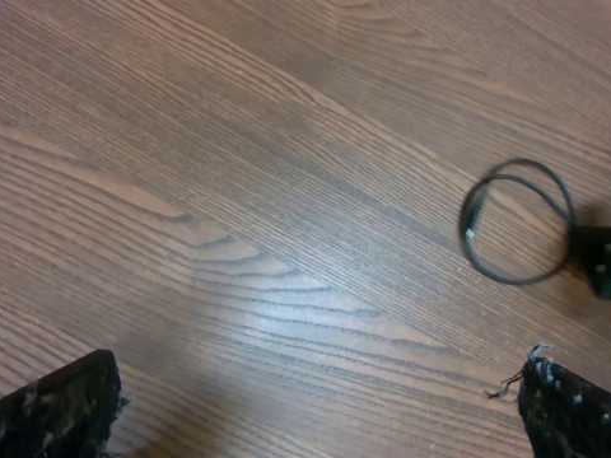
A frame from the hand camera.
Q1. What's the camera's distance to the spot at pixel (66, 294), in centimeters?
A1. Around 31.5 cm.

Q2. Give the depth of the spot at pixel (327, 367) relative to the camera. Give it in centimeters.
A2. Around 33.7 cm.

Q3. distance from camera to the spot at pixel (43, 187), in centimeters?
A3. Maybe 32.9 cm.

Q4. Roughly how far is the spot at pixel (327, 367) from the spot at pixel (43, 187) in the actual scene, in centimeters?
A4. Just about 26.5 cm.

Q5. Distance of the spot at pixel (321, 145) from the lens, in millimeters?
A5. 378 mm.

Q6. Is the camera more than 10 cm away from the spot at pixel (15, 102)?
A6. Yes

